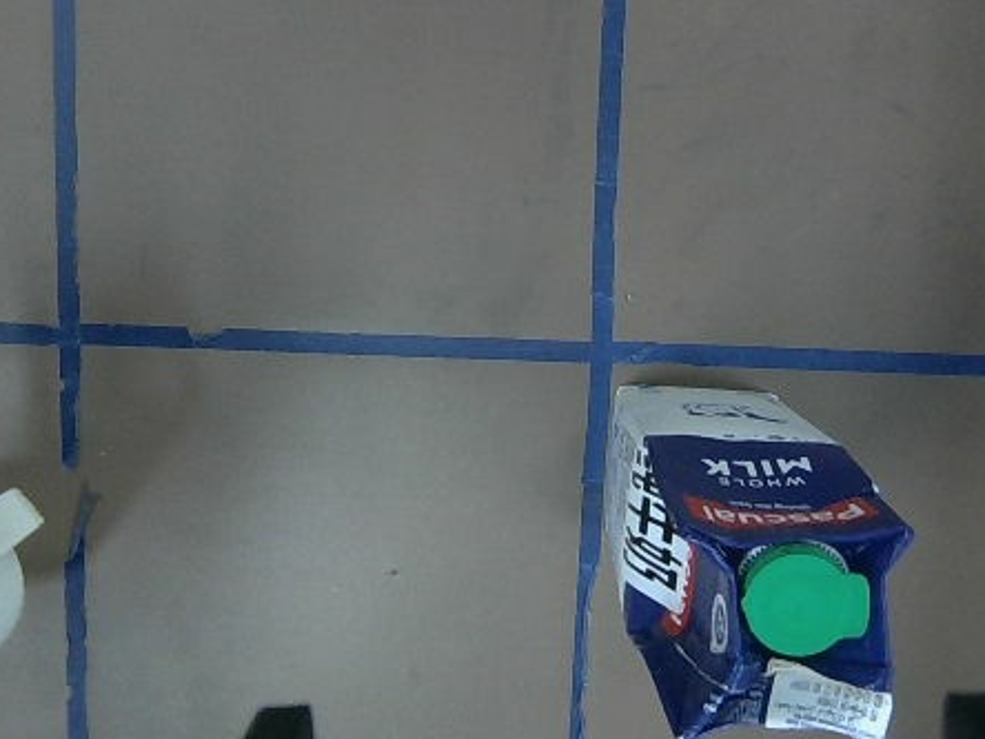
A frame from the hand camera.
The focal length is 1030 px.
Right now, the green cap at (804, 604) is 14.5 centimetres from the gripper tips.
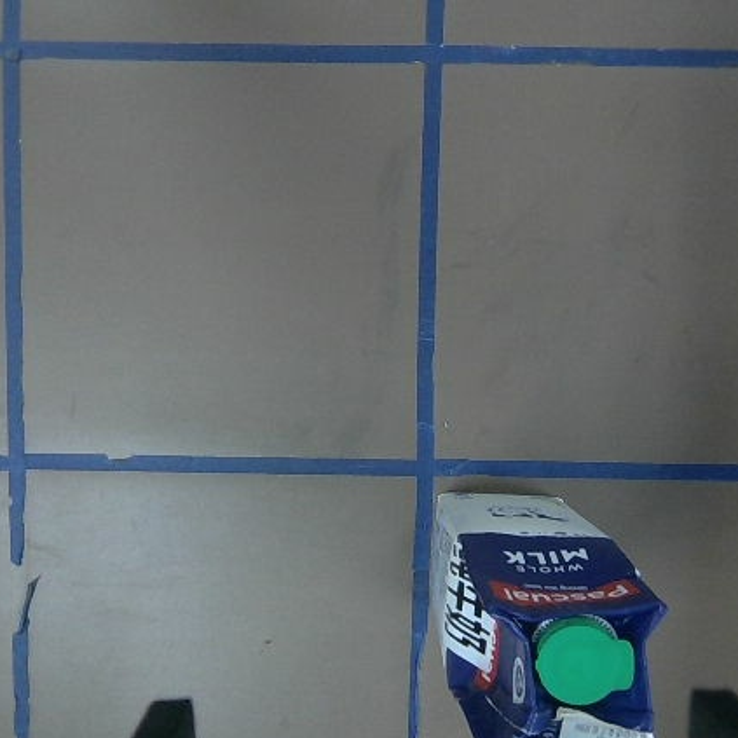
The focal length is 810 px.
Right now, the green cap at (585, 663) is 15.4 centimetres from the gripper tips.
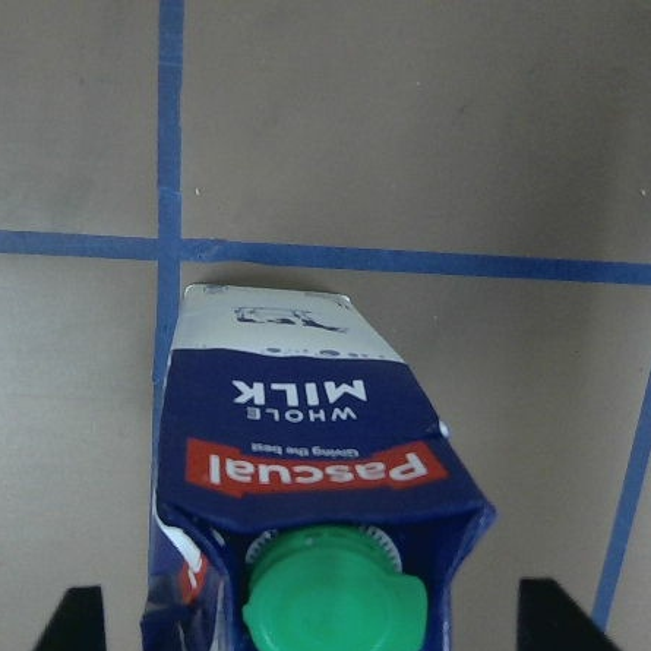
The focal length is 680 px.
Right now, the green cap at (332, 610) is 3.0 centimetres from the gripper tips.
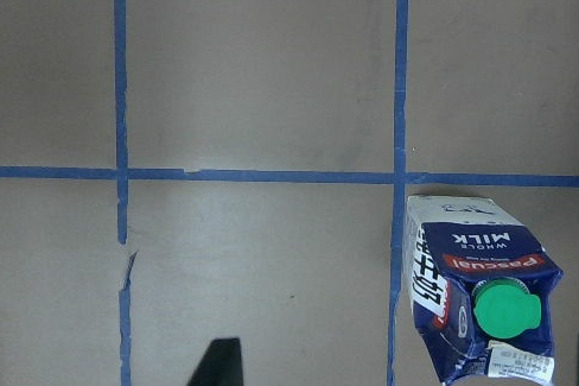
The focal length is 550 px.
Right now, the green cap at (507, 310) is 15.5 centimetres from the gripper tips.
